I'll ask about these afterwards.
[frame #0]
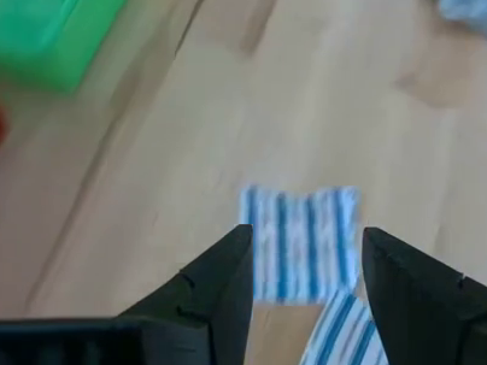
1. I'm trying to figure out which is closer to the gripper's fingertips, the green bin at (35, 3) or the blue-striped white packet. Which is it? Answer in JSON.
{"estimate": "blue-striped white packet"}
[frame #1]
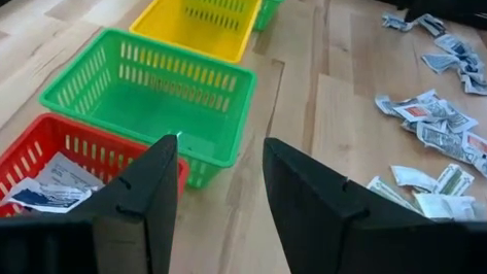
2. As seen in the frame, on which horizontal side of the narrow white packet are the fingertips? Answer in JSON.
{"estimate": "left"}
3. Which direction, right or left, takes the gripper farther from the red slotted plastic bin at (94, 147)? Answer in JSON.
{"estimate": "right"}
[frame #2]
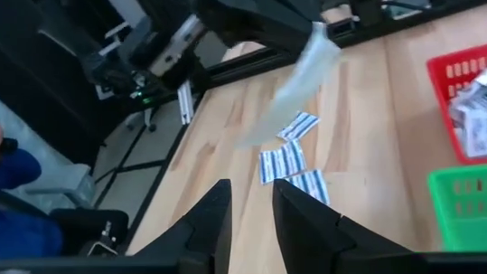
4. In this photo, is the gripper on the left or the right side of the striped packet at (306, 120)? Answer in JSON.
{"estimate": "left"}
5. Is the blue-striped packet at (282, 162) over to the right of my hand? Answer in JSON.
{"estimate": true}
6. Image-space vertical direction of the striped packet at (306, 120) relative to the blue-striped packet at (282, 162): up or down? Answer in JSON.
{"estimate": "up"}
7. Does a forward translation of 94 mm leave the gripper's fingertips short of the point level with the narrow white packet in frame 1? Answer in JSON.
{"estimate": true}
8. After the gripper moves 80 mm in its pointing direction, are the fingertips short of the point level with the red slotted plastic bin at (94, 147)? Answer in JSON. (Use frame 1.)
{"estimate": true}
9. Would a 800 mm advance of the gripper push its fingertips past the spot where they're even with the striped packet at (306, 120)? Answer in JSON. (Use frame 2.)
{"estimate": true}
